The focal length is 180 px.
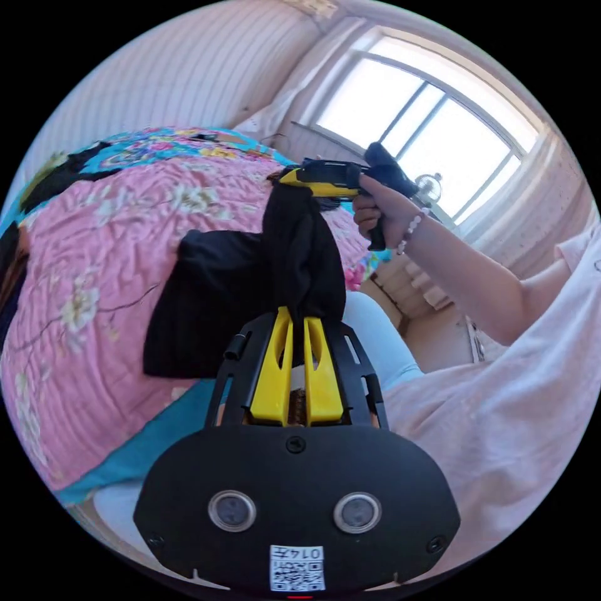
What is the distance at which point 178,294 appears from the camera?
224 mm

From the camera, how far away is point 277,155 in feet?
2.953

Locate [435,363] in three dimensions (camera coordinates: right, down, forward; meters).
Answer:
(0.788, 0.333, 0.834)

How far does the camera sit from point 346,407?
0.204 ft

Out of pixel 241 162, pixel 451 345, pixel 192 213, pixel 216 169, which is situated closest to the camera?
pixel 192 213

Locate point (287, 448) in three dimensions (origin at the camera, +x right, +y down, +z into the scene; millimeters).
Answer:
(-5, 44, 45)

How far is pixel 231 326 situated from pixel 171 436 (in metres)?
0.179

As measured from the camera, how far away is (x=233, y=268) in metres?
0.276

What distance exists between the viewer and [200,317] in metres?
0.227

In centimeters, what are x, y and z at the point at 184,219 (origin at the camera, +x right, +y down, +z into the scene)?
(-26.7, -19.8, 31.8)

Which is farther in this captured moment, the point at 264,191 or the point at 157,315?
the point at 264,191

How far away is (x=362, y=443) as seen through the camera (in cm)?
4.5

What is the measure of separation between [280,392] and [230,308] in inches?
8.39

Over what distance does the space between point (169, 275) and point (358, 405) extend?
30.7cm

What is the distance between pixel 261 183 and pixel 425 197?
127.6cm

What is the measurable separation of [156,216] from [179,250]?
0.498 ft

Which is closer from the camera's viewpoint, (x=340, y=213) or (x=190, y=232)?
(x=190, y=232)

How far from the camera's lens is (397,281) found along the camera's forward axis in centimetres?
143.1

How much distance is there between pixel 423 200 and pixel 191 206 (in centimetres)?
151.9

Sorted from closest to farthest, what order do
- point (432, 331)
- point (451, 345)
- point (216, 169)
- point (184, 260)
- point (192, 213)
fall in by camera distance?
1. point (184, 260)
2. point (192, 213)
3. point (216, 169)
4. point (451, 345)
5. point (432, 331)

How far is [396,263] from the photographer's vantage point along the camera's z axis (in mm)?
1365

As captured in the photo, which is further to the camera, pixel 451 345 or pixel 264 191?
pixel 451 345

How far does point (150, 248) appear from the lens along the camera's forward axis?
244 mm
